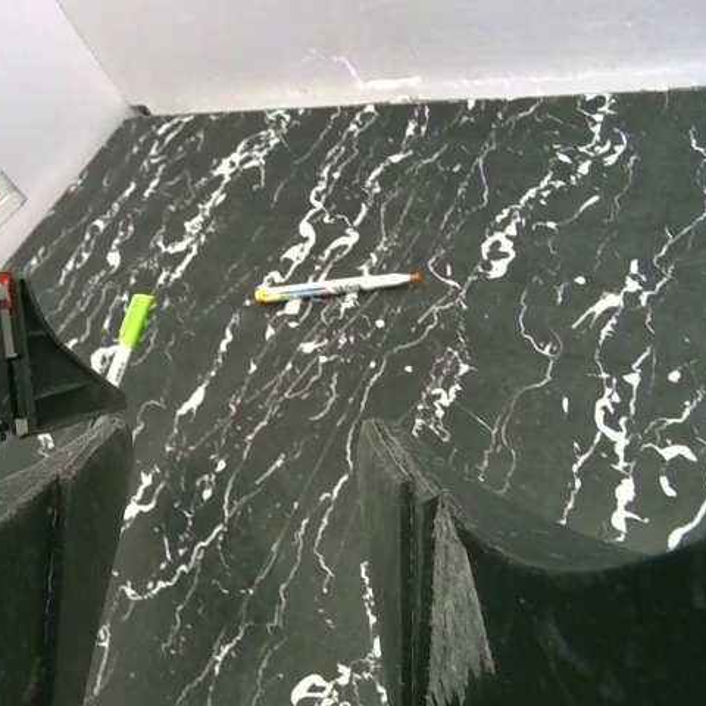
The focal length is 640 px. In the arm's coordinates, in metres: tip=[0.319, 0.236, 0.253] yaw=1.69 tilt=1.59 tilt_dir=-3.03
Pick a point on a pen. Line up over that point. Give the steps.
Pen: at (327, 287)
Where the gripper would land: (455, 679)
Offset right in the image ≈ -0.041 m
Offset up in the image ≈ 0.285 m
Image right, in the arm's axes = (cos(yaw), sin(yaw)) = (cos(1.69), sin(1.69)) = (-0.119, 0.993)
Image up, in the arm's axes = (-sin(yaw), cos(yaw)) = (-0.993, -0.119)
Move = offset right × image right + offset up × image up = -0.041 × (-0.119, 0.993) + 0.285 × (-0.993, -0.119) = (-0.278, -0.075) m
Target = tip + move = (0.319, 0.236) + (-0.278, -0.075) = (0.041, 0.161) m
Length of the move = √((-0.278)² + (-0.075)²) = 0.288 m
Lined up already (within 0.02 m)? 0.288 ≥ 0.02, so no
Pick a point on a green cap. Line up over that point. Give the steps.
Green cap: at (137, 312)
Where the gripper would land: (455, 679)
Offset right in the image ≈ -0.220 m
Offset up in the image ≈ 0.327 m
Image right, in the arm's axes = (cos(yaw), sin(yaw)) = (cos(1.69), sin(1.69)) = (-0.119, 0.993)
Image up, in the arm's axes = (-sin(yaw), cos(yaw)) = (-0.993, -0.119)
Move = offset right × image right + offset up × image up = -0.220 × (-0.119, 0.993) + 0.327 × (-0.993, -0.119) = (-0.299, -0.257) m
Target = tip + move = (0.319, 0.236) + (-0.299, -0.257) = (0.020, -0.021) m
Length of the move = √((-0.299)² + (-0.257)²) = 0.394 m
Lined up already (within 0.02 m)? 0.394 ≥ 0.02, so no
